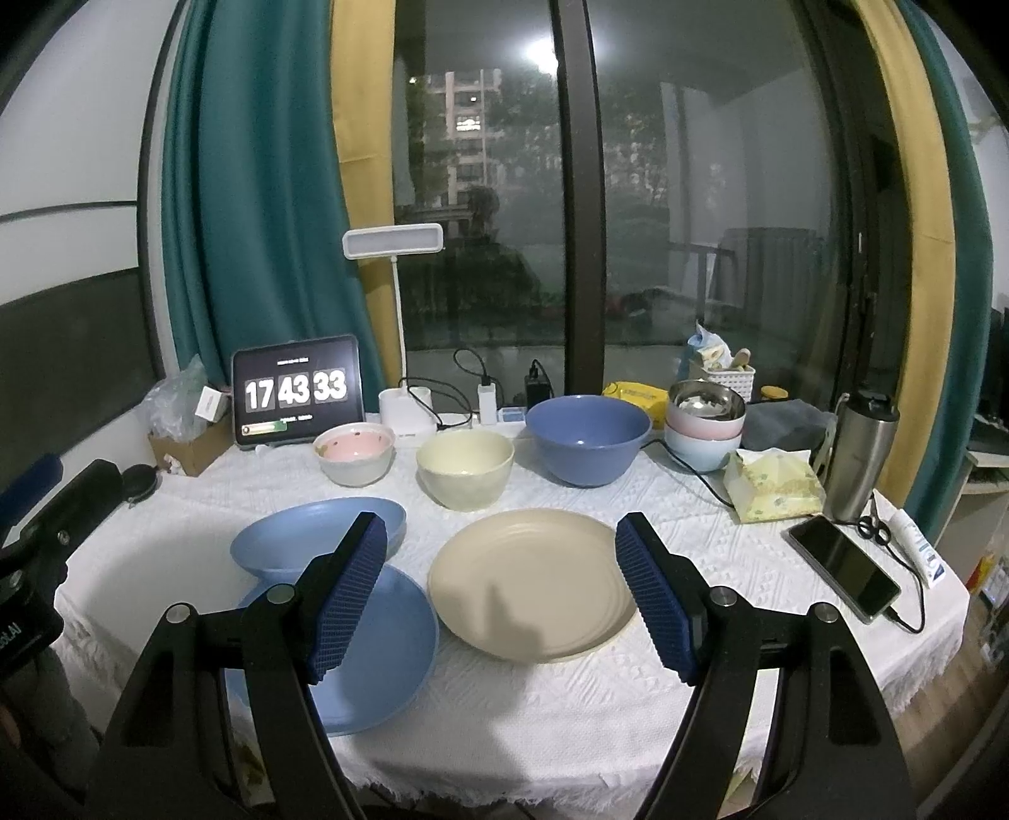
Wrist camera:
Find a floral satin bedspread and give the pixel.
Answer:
not in this picture
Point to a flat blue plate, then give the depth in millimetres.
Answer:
378,643, 272 mm
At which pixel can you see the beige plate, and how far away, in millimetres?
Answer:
536,586, 339 mm
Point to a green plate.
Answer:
green plate not visible
